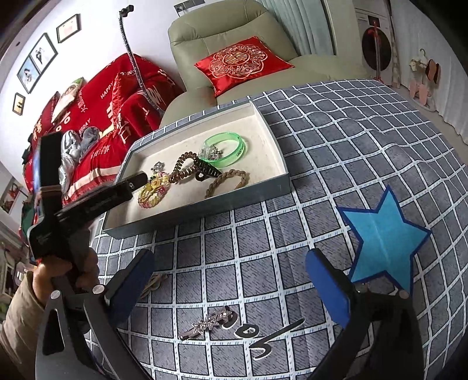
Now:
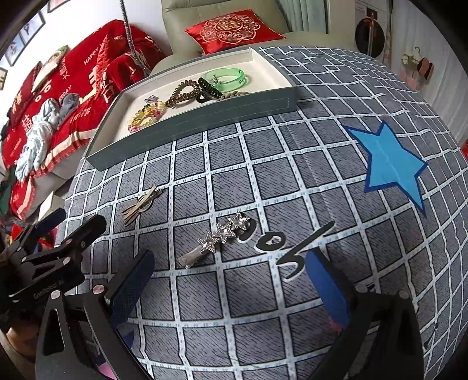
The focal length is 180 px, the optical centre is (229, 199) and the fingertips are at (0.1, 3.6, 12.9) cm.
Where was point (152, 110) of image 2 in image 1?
[157, 185]
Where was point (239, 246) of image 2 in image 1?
[223, 331]
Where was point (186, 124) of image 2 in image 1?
[186, 212]
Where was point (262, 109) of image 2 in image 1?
[255, 196]
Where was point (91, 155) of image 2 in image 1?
[107, 229]
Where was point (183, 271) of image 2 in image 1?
[183, 341]
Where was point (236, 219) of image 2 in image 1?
[221, 313]
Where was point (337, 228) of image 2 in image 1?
[305, 325]
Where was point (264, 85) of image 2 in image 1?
[264, 155]
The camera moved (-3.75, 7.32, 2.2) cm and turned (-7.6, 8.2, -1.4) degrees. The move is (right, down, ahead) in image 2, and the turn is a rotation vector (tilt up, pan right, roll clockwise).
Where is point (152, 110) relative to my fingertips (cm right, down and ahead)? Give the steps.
Match in image 1: (157, 185)
Lens distortion: too large to triangulate
Depth ~ 23.6 cm
Right of the camera ~ -11.9 cm
Down from the camera ~ -13.9 cm
Offset = (right, down, depth) - fingertips = (-11.9, -13.9, 23.6) - (0.1, 3.6, 12.9) = (-12.0, -17.5, 10.7) cm
Would the fingertips close on that exact spot? no
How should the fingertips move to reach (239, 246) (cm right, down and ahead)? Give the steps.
Match in image 1: (223, 331)
Lens distortion: too large to triangulate
Depth ~ 13.2 cm
Right of the camera = (x - centre x) * depth / focal length = (239 - 229) * 13.2 / 180 = 0.7 cm
Down from the camera = (y - centre y) * depth / focal length = (246 - 199) * 13.2 / 180 = 3.4 cm
Offset = (right, down, depth) - fingertips = (0.7, 3.4, 13.2) - (0.1, 3.6, 12.9) = (0.6, -0.2, 0.3) cm
Would the fingertips close on that exact spot? yes
